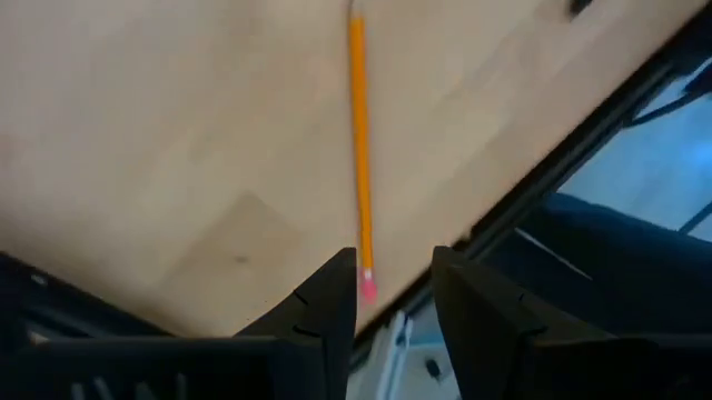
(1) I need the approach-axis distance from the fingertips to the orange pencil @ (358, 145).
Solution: 12.3 centimeters
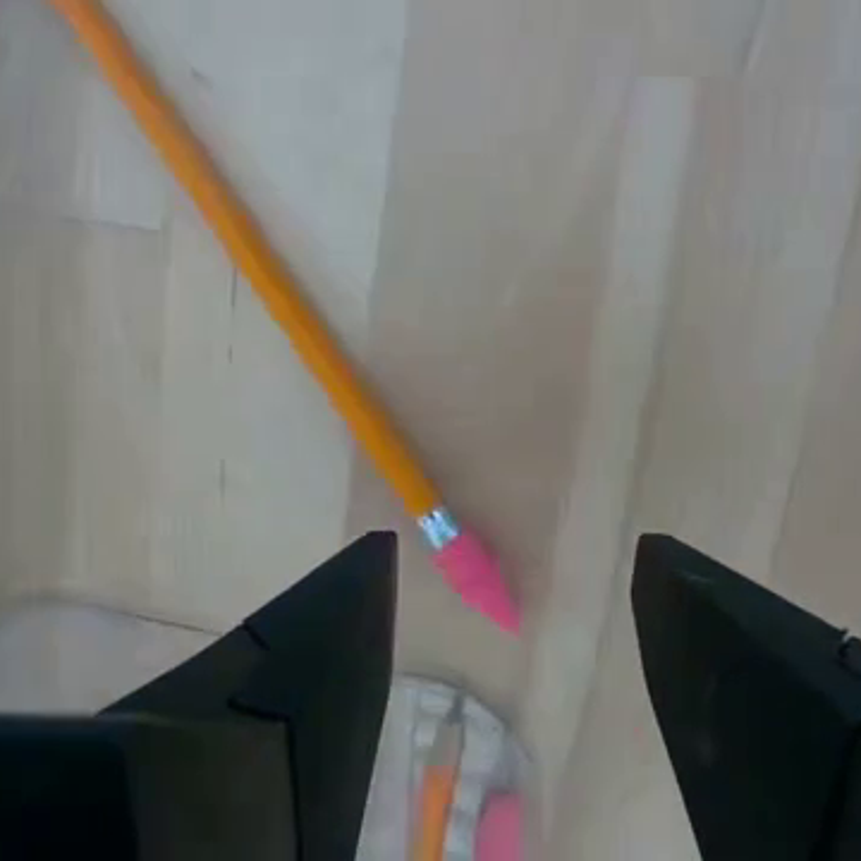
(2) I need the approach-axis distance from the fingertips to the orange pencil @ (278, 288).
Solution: 7.0 centimeters
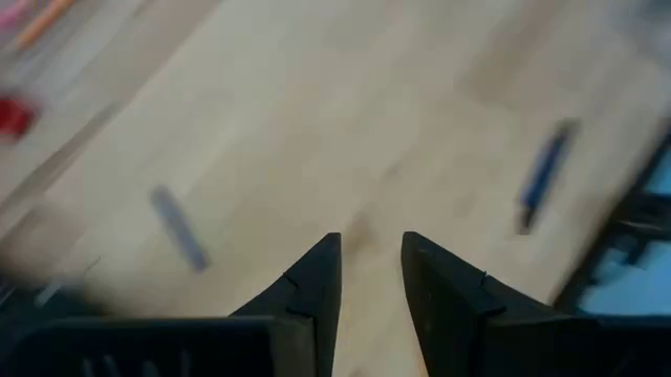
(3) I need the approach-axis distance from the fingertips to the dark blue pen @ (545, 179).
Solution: 26.9 centimeters
